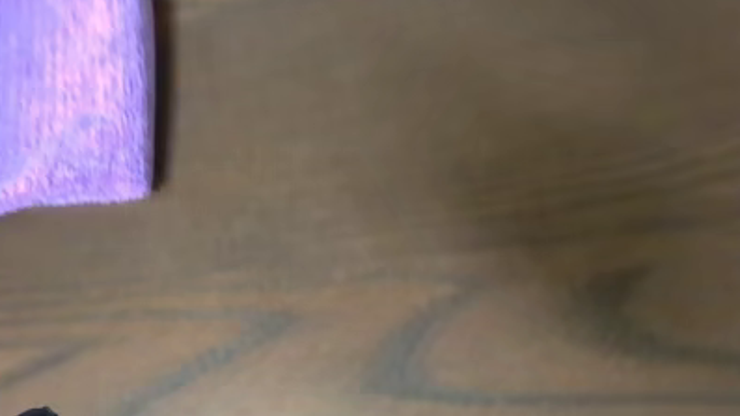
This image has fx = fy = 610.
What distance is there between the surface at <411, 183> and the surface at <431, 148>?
Looks like 0.8 inches.
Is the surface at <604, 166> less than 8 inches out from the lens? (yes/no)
no
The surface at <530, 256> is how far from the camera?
Depth: 10.8 inches.
